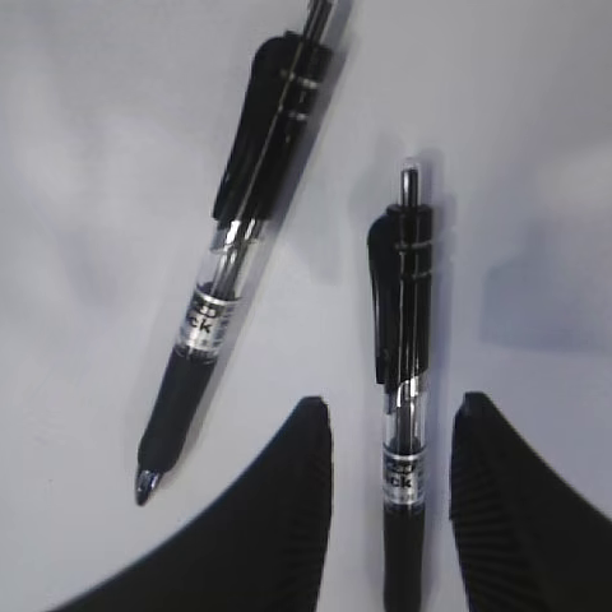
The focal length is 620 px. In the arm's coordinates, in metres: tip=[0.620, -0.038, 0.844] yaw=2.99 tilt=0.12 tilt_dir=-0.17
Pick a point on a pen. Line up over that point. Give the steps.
Pen: pixel (290, 64)
Spot straight below the gripper: (401, 321)
Gap right in the picture ≈ -0.026 m
Gap up in the picture ≈ 0.059 m
Picture right, in the arm's axes = (cos(yaw), sin(yaw)) = (cos(2.99), sin(2.99)) = (-0.989, 0.151)
Picture up, in the arm's axes = (-sin(yaw), cos(yaw)) = (-0.151, -0.989)
Move = gap right × picture right + gap up × picture up = -0.026 × (-0.989, 0.151) + 0.059 × (-0.151, -0.989) = (0.017, -0.062) m
New position = tip + move = (0.620, -0.038) + (0.017, -0.062) = (0.637, -0.100) m
Length of the move = √(0.017² + (-0.062)²) = 0.064 m
Lined up to begin with (within 0.02 m)? 0.064 ≥ 0.02, so no
